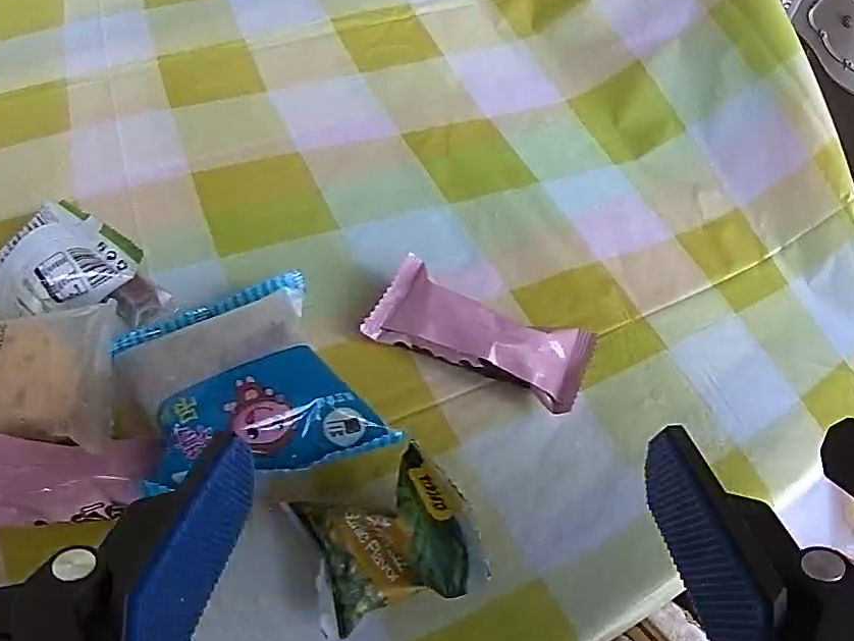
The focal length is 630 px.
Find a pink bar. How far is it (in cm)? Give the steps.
Position in the image: (480, 344)
Edges: (382, 293), (582, 380)
Span in the image = √((582 - 382)² + (380 - 293)²) = 218 px
True span ≈ 8.3 cm
Distance from the camera = focal length · true span / span in the image = 630 · 8.3 / 218 = 24.0 cm
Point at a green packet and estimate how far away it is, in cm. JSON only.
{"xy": [388, 543], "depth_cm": 16.5}
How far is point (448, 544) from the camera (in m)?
0.17
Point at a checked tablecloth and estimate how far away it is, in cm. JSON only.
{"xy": [348, 29], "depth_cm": 36.9}
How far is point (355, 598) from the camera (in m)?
0.16
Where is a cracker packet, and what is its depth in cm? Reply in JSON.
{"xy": [21, 380], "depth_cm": 16.1}
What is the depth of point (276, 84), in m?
0.33
